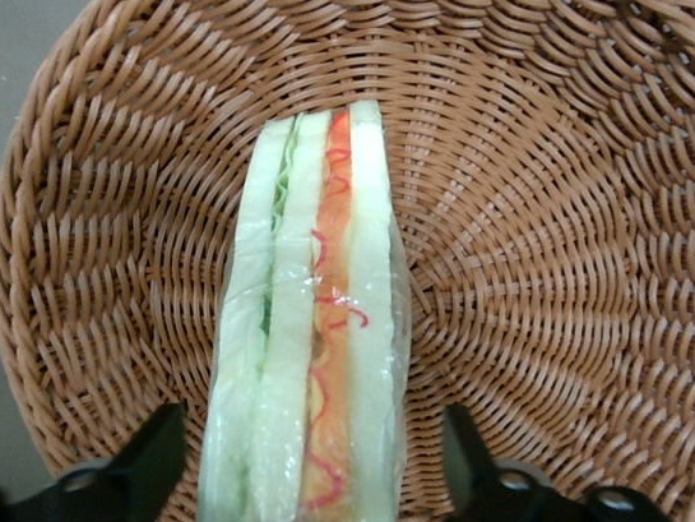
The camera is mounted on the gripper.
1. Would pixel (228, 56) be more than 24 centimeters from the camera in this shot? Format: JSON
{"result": false}
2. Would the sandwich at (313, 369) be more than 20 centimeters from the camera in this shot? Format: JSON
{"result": false}
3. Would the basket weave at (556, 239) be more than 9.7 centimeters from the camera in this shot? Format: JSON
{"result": true}
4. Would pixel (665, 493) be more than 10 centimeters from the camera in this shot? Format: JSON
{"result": true}
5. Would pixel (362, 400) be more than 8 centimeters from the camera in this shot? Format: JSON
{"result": true}
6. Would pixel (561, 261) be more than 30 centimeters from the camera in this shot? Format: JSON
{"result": false}
